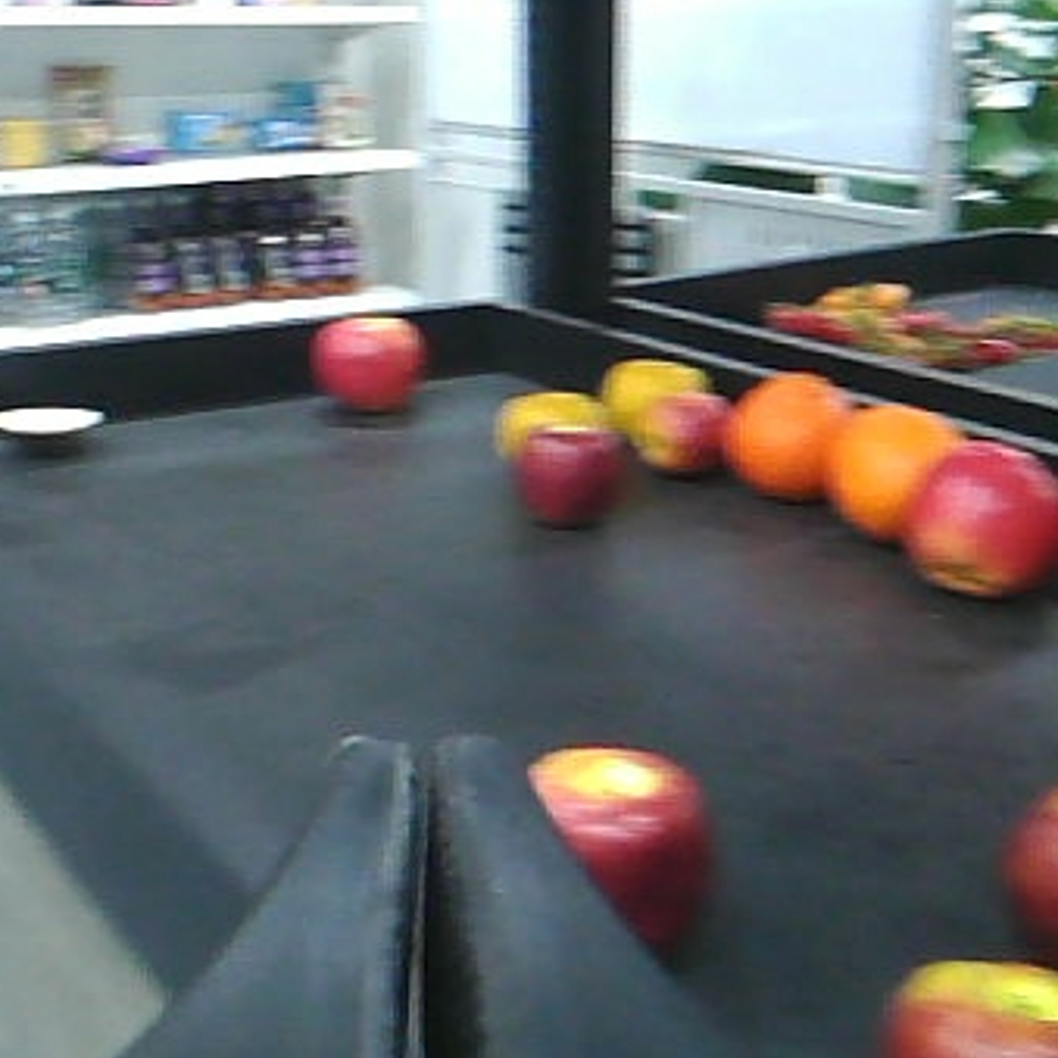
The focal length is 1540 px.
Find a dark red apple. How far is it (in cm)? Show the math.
Position in the image: (994, 519)
Opposite edges: (968, 592), (1016, 446)
Span in pixels = √((1016 - 968)² + (592 - 446)²) = 154 px
True span ≈ 9.6 cm
Distance from the camera = focal length · true span / span in pixels = 1540 · 9.6 / 154 = 96.0 cm
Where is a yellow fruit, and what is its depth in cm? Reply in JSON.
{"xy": [557, 407], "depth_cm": 119.5}
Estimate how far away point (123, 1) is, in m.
3.112
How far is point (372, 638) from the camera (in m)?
0.922
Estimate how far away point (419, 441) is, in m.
1.338
